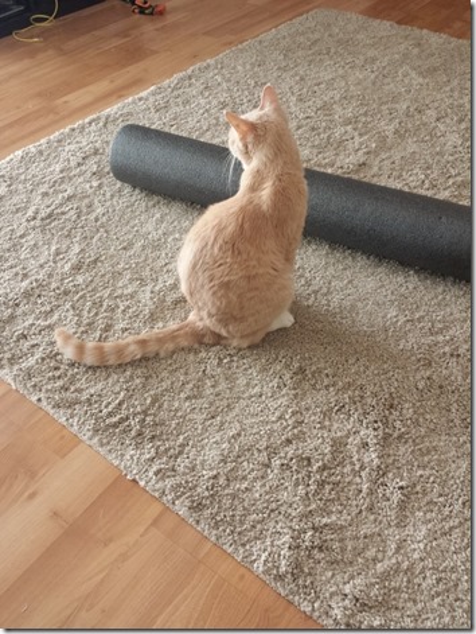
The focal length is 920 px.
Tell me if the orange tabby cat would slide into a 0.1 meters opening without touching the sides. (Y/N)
N
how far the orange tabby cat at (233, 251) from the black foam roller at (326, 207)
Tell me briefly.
About 0.32 meters apart.
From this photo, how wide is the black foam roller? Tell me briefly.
I'd put it at 0.12 meters.
